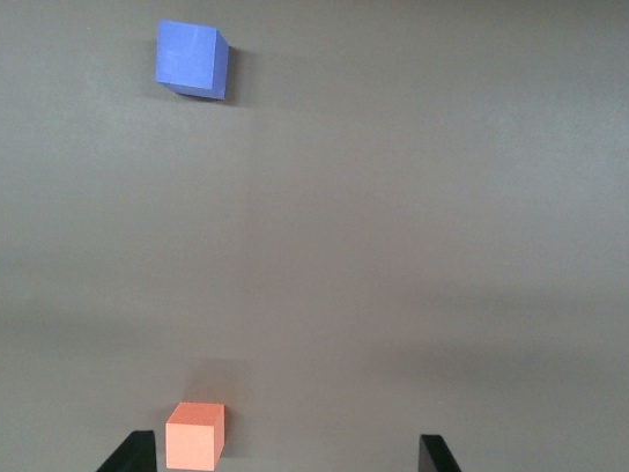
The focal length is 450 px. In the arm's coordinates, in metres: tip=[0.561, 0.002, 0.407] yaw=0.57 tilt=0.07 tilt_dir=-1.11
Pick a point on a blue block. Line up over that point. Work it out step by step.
Blue block: pixel (193, 51)
Going straight down, the gripper lands at: (311, 265)
Gap right in the image ~ -0.117 m
Gap up in the image ~ 0.236 m
Image right, in the arm's axes = (cos(yaw), sin(yaw)) = (cos(0.57), sin(0.57)) = (0.842, 0.540)
Image up, in the arm's axes = (-sin(yaw), cos(yaw)) = (-0.540, 0.842)
Move = gap right * image right + gap up * image up = -0.117 * (0.842, 0.540) + 0.236 * (-0.540, 0.842) = (-0.226, 0.136) m
Goal = tip + move = (0.561, 0.002) + (-0.226, 0.136) = (0.335, 0.138) m
Length of the move = sqrt((-0.226)**2 + 0.136**2) = 0.264 m
Already lined up (within 0.02 m)? 0.264 >= 0.02, so no
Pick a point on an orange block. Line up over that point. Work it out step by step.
Orange block: pixel (195, 425)
Going straight down, the gripper lands at: (311, 265)
Gap right in the image ~ -0.146 m
Gap up in the image ~ -0.190 m
Image right, in the arm's axes = (cos(yaw), sin(yaw)) = (cos(0.57), sin(0.57)) = (0.842, 0.540)
Image up, in the arm's axes = (-sin(yaw), cos(yaw)) = (-0.540, 0.842)
Move = gap right * image right + gap up * image up = -0.146 * (0.842, 0.540) + (-0.190) * (-0.540, 0.842) = (-0.020, -0.239) m
Goal = tip + move = (0.561, 0.002) + (-0.020, -0.239) = (0.541, -0.237) m
Length of the move = sqrt((-0.020)**2 + (-0.239)**2) = 0.240 m
Already lined up (within 0.02 m)? 0.240 >= 0.02, so no
